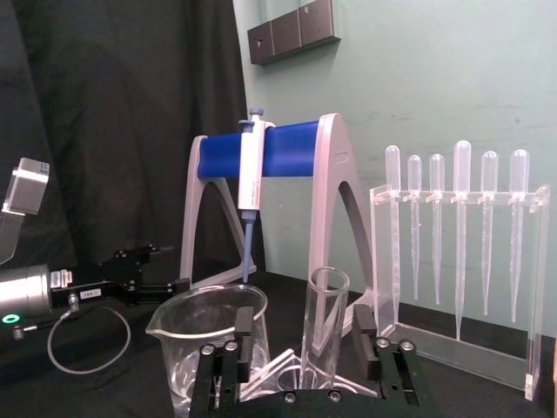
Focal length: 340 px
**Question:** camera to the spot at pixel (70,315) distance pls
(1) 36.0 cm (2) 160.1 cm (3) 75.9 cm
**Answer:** (1)

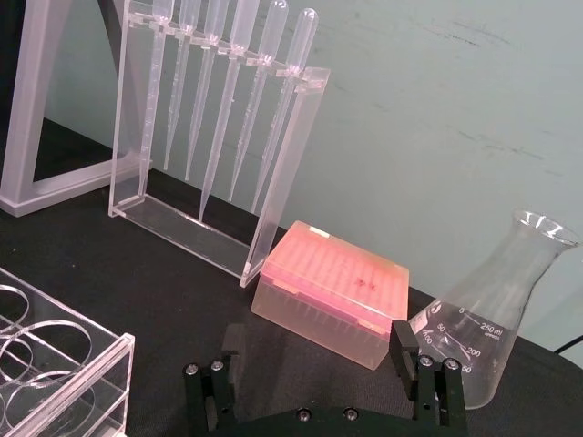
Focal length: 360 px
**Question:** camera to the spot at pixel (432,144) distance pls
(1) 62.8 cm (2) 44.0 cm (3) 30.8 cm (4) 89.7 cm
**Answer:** (1)

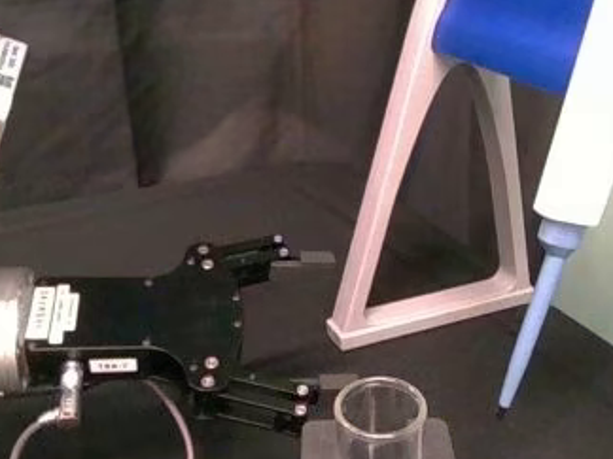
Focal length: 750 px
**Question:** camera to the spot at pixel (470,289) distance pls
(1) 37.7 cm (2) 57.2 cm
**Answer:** (2)

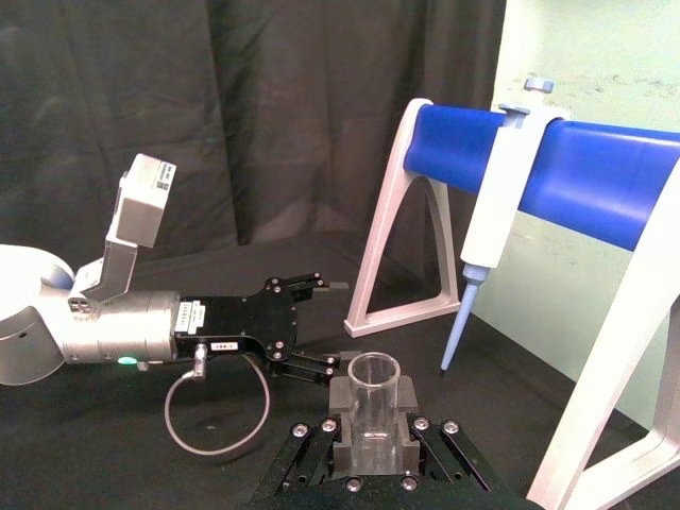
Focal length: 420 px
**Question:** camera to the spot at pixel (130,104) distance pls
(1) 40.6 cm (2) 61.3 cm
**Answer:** (2)

